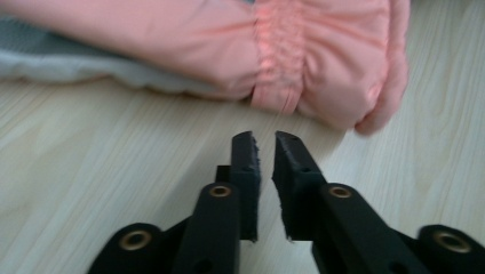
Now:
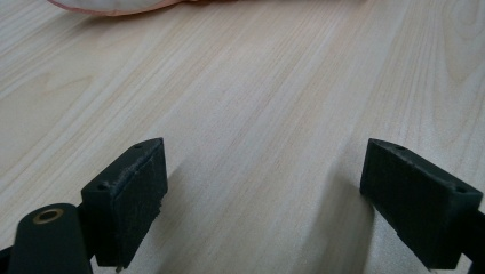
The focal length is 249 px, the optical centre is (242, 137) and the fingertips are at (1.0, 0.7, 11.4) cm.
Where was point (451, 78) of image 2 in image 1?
[417, 189]
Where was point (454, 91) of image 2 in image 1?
[420, 201]
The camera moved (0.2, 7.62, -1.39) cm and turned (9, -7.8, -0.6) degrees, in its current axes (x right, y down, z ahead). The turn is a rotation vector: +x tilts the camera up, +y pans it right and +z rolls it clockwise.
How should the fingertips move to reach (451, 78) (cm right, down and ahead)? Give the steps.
Match in image 1: (417, 189)
Lens distortion: small
Without the rotation = (417, 189) rotated by (-9, 7.8, 0.6) degrees = (484, 243)
Parallax in y = 243 - 78 = 165 px
Pixels from centre = 243 - 137 = 106 px
Depth = (focal length * move down - pixels from centre * move ahead) / parallax = (249 * 7.62 - 106 * (-1.39)) / 165 = (1897.38 - (-147.34)) / 165 = 2044.72 / 165 = 12.4 cm
Right of the camera = (x - centre x) * depth / focal length = (451 - 242) * 12.4 / 249 = 10.4 cm
Down from the camera = (y - centre y) * depth / focal length = (78 - 137) * 12.4 / 249 = -2.9 cm
From the fingertips = (right, down, depth) - fingertips = (10.4, -2.9, 12.4) - (1.0, 0.7, 11.4) = (9.4, -3.6, 1.0) cm
Between the fingers? no
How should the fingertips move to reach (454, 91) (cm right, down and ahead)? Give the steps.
Match in image 1: (420, 201)
Lens distortion: small
Without the rotation = (420, 201) rotated by (-9, 7.8, 0.6) degrees = (490, 258)
Parallax in y = 258 - 91 = 167 px
Pixels from centre = 258 - 137 = 121 px
Depth = (focal length * move down - pixels from centre * move ahead) / parallax = (249 * 7.62 - 121 * (-1.39)) / 167 = (1897.38 - (-168.19)) / 167 = 2065.57 / 167 = 12.4 cm
Right of the camera = (x - centre x) * depth / focal length = (454 - 242) * 12.4 / 249 = 10.6 cm
Down from the camera = (y - centre y) * depth / focal length = (91 - 137) * 12.4 / 249 = -2.3 cm
From the fingertips = (right, down, depth) - fingertips = (10.6, -2.3, 12.4) - (1.0, 0.7, 11.4) = (9.6, -3.0, 1.0) cm
Between the fingers? no
